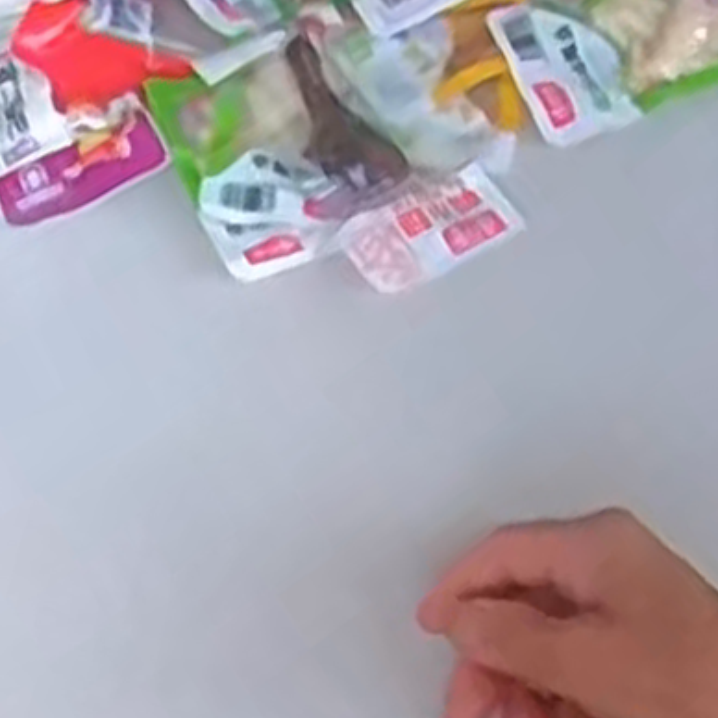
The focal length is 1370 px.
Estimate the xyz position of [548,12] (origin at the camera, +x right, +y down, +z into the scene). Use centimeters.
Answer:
(9.3, -17.0, 66.7)

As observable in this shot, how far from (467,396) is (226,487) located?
11.0cm

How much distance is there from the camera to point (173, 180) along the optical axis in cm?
63.3

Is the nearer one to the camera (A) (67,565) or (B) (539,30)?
(A) (67,565)

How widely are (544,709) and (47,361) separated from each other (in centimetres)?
27.0

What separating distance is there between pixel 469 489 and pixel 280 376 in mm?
92

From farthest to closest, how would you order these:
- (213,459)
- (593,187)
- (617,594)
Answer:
(593,187) > (213,459) > (617,594)

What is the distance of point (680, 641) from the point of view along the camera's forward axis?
40.7 cm

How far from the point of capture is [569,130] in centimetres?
63.6

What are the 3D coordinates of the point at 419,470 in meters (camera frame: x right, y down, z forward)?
(0.025, 0.046, 0.564)

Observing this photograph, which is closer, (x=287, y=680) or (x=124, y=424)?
(x=287, y=680)

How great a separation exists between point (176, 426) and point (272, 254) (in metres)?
0.091

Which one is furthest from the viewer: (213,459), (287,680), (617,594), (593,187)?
(593,187)

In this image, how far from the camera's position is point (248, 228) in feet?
2.007

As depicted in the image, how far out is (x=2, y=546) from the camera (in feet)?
1.790

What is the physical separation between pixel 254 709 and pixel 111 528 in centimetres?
10.3

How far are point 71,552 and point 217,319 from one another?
118 mm

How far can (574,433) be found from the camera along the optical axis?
564 millimetres

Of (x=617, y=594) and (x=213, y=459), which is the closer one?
(x=617, y=594)

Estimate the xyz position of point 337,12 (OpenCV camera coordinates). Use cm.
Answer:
(-1.0, -17.0, 67.1)

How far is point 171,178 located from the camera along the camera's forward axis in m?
0.634

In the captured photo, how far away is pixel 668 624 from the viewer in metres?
0.410

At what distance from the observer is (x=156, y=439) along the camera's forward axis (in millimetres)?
563
